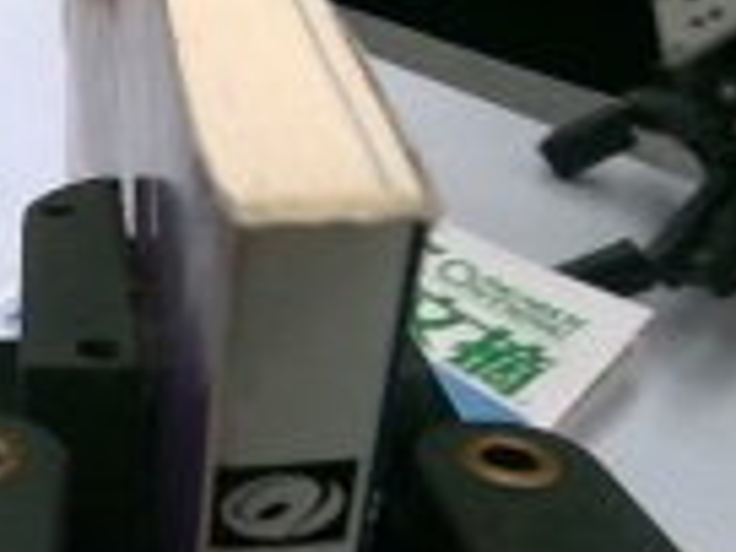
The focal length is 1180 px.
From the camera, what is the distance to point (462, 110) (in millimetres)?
635

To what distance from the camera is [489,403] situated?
0.453 metres

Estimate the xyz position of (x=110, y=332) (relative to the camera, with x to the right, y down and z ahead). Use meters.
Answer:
(-0.019, 0.004, 0.084)

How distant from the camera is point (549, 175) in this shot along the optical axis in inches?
23.88

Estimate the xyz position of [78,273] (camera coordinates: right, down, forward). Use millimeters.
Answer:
(-23, 0, 92)

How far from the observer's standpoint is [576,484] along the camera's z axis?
0.257 ft

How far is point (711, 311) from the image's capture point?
55.5 cm

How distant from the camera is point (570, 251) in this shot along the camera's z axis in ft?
1.859

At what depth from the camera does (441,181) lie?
1.925ft

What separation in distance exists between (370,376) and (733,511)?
44.0 centimetres

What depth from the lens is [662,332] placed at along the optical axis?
0.538 metres

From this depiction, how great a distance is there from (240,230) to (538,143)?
58.2 cm

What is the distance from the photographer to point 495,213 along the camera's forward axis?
57.6 cm

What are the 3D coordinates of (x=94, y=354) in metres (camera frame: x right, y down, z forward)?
(-0.020, 0.006, 0.084)
